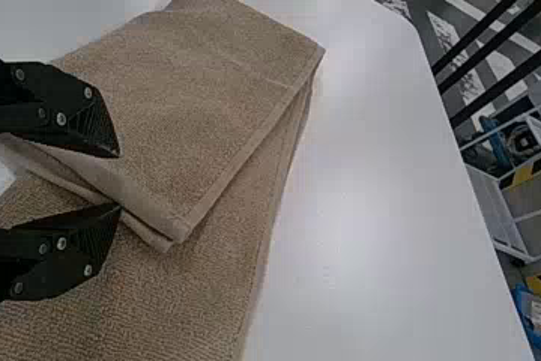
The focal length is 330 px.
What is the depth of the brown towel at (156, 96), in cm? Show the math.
Actual span ≈ 16.8 cm
Edge pixels: (80, 49), (250, 155)
Span in the image = √((250 - 80)² + (155 - 49)²) = 200 px
Depth = focal length × actual span / span in the image = 330 × 16.8 / 200 = 27.7 cm
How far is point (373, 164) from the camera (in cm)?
35.1
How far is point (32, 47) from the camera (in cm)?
26.1
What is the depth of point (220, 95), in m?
0.29
